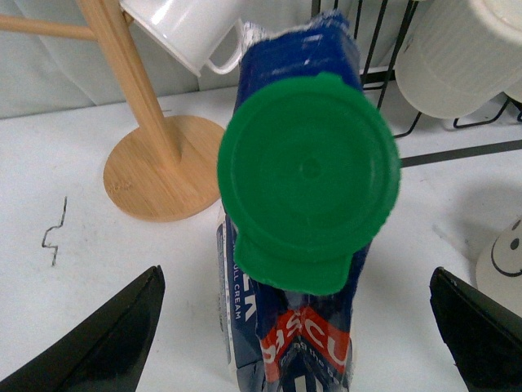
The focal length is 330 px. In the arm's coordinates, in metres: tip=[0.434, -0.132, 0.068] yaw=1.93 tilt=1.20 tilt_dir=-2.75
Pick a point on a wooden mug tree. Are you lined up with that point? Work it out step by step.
Wooden mug tree: at (160, 169)
Where the gripper would land if lowered vertically: (289, 269)
Gap right in the picture ~ -0.109 m
Gap up in the picture ~ 0.162 m
Picture right, in the arm's axes = (cos(yaw), sin(yaw)) = (cos(1.93), sin(1.93)) = (-0.352, 0.936)
Picture up, in the arm's axes = (-sin(yaw), cos(yaw)) = (-0.936, -0.352)
Move = gap right * picture right + gap up * picture up = -0.109 * (-0.352, 0.936) + 0.162 * (-0.936, -0.352) = (-0.113, -0.159) m
New position = tip + move = (0.434, -0.132) + (-0.113, -0.159) = (0.321, -0.291) m
Distance to move = sqrt((-0.113)**2 + (-0.159)**2) = 0.195 m
Lined up (within 0.02 m)? 0.195 >= 0.02, so no
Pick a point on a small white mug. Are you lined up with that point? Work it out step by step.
Small white mug: at (189, 28)
Where the gripper would land if lowered vertically: (289, 269)
Gap right in the picture ~ -0.055 m
Gap up in the picture ~ 0.163 m
Picture right, in the arm's axes = (cos(yaw), sin(yaw)) = (cos(1.93), sin(1.93)) = (-0.352, 0.936)
Picture up, in the arm's axes = (-sin(yaw), cos(yaw)) = (-0.936, -0.352)
Move = gap right * picture right + gap up * picture up = -0.055 * (-0.352, 0.936) + 0.163 * (-0.936, -0.352) = (-0.133, -0.109) m
New position = tip + move = (0.434, -0.132) + (-0.133, -0.109) = (0.301, -0.241) m
Distance to move = sqrt((-0.133)**2 + (-0.109)**2) = 0.172 m
Lined up (within 0.02 m)? 0.172 >= 0.02, so no
